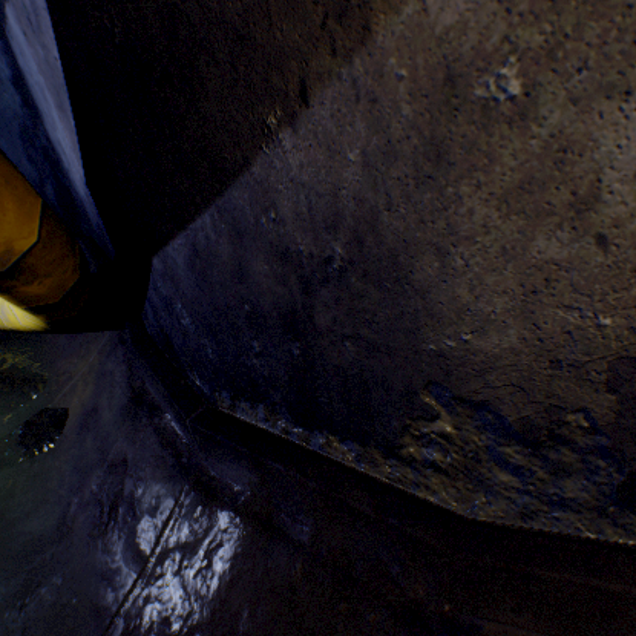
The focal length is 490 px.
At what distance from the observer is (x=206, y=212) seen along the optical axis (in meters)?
1.22

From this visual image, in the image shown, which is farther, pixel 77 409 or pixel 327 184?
pixel 77 409

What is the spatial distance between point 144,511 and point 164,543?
202 millimetres

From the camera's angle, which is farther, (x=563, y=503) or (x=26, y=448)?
(x=26, y=448)

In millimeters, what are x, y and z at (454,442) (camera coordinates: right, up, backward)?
(292, -274, -1099)

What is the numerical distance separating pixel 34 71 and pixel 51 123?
1.53ft

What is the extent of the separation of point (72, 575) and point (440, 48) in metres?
2.08

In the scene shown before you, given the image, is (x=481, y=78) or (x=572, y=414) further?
(x=572, y=414)

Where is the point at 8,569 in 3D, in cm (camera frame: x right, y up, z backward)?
(-131, -107, -191)

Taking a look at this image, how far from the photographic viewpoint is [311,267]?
1091mm

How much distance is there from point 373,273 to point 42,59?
1440 millimetres

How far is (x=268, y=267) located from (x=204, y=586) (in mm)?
1068

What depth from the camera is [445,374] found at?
3.34ft

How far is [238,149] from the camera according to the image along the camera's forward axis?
1045 millimetres

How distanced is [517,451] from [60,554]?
1837 millimetres

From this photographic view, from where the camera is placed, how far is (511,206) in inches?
31.6

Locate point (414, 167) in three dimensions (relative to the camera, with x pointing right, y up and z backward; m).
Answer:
(0.15, 0.24, -0.84)

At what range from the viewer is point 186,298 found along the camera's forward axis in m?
1.48

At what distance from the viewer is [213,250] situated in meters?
1.28

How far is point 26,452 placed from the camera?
2.51 m

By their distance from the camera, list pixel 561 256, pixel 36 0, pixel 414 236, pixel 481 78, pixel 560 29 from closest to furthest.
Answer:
1. pixel 560 29
2. pixel 481 78
3. pixel 561 256
4. pixel 414 236
5. pixel 36 0

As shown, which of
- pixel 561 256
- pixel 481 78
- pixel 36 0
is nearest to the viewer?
pixel 481 78

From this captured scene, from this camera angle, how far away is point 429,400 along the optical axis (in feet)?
3.55
